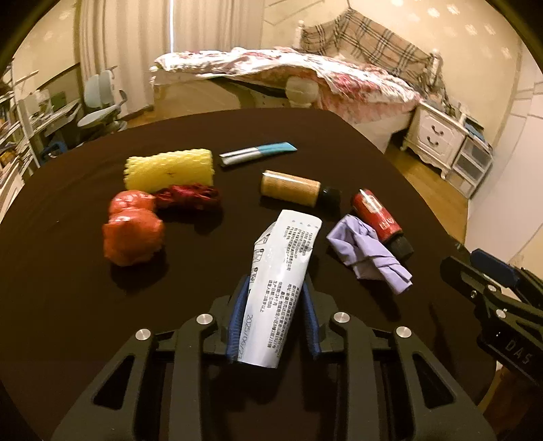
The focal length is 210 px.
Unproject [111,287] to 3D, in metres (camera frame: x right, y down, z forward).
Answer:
(-0.124, 0.045, 0.120)

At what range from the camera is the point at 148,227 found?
122 millimetres

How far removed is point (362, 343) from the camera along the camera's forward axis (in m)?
0.061

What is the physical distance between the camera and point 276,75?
46.6 cm

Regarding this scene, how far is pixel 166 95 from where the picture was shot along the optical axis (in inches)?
49.75

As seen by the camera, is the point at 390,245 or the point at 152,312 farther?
the point at 390,245

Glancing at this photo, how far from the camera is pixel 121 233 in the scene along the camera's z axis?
0.363 feet

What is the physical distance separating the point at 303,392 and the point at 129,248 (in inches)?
5.64

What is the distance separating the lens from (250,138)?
0.875 feet

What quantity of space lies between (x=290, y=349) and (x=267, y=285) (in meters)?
0.046

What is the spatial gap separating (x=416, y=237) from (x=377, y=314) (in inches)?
3.83

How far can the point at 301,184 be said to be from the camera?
0.171 m

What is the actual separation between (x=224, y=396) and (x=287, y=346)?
0.162ft

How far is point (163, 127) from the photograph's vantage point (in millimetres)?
296

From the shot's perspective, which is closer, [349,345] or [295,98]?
[349,345]

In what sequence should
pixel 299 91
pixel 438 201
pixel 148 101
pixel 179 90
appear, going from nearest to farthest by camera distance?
pixel 299 91
pixel 179 90
pixel 438 201
pixel 148 101

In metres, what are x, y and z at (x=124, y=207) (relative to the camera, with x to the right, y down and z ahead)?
(-0.118, -0.016, 0.134)
